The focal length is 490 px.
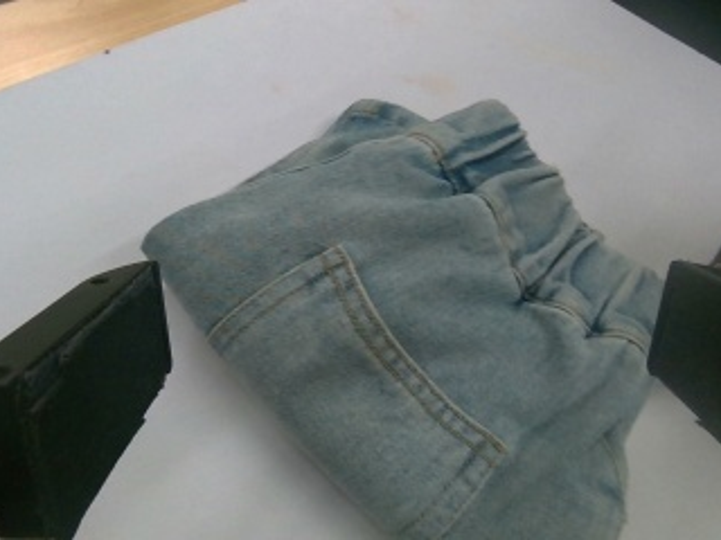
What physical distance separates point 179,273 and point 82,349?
0.113 meters

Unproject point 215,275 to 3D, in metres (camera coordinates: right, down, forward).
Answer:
(-0.051, 0.002, 0.172)

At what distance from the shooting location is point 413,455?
160 millimetres

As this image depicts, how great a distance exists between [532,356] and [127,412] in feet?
0.491

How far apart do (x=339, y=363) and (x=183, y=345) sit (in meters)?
0.077

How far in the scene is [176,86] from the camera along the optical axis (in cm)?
28.1

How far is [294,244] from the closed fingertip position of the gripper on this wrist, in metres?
0.071

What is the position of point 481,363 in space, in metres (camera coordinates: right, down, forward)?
(0.045, 0.035, 0.183)

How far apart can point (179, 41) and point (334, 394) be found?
253 millimetres

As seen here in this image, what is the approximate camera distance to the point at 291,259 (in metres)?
0.173

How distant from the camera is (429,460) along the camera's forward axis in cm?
16.0

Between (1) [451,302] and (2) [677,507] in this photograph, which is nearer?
(1) [451,302]

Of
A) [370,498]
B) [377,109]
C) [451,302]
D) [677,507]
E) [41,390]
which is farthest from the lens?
[377,109]

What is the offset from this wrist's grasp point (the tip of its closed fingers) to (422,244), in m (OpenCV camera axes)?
(0.014, -0.012, 0.074)

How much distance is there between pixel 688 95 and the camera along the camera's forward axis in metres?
0.379

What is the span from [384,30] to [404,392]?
0.282 meters

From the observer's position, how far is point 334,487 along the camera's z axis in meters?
0.186

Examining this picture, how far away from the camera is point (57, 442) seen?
0.062 m

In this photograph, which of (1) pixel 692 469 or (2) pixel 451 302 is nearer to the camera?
(2) pixel 451 302

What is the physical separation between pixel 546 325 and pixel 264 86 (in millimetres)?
213

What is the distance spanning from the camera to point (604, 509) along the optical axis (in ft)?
0.504

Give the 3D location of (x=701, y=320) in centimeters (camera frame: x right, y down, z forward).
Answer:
(5.7, 0.8, 8.2)

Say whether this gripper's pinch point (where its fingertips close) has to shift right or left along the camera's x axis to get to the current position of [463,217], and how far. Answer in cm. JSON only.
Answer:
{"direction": "right", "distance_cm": 3.0}

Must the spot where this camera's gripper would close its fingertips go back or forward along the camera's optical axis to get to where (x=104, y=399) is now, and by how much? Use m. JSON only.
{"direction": "back", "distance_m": 0.040}

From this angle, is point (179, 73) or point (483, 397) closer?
point (483, 397)

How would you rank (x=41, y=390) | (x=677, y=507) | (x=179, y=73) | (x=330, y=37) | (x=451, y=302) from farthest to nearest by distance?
(x=330, y=37)
(x=179, y=73)
(x=677, y=507)
(x=451, y=302)
(x=41, y=390)

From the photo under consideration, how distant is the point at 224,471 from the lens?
18.1 cm
